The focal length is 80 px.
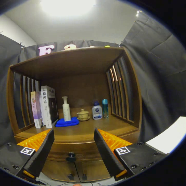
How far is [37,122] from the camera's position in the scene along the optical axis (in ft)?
1.15

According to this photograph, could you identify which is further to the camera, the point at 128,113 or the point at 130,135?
the point at 128,113

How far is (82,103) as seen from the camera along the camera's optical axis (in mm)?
599

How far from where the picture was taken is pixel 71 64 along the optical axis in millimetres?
404

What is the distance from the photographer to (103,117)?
0.55 metres

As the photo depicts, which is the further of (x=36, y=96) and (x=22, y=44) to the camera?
(x=22, y=44)

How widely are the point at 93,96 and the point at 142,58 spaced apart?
1.03m

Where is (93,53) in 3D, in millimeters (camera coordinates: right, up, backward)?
(10, 192, -327)

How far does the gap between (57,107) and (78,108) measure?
159 mm

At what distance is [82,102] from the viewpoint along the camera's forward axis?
0.60 metres

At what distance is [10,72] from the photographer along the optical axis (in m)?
0.24

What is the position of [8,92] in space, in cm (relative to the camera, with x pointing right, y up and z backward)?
(-35.0, 0.6, -22.2)

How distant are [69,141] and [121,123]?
27.8cm

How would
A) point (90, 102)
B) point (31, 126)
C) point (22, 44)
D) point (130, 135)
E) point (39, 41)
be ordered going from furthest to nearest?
point (39, 41) > point (22, 44) > point (90, 102) > point (31, 126) > point (130, 135)

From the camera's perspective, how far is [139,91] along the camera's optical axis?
27.3 centimetres

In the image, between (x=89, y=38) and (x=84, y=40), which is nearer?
(x=84, y=40)

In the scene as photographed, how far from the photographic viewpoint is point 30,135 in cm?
24.9

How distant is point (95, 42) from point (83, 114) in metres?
1.74

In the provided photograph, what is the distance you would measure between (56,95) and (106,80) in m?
0.40

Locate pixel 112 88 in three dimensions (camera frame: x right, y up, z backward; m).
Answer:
(0.136, 0.037, -0.592)

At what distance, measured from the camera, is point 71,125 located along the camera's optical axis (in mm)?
420

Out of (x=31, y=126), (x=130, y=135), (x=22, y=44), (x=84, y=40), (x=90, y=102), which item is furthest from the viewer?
(x=84, y=40)

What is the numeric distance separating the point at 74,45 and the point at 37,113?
4.973 ft
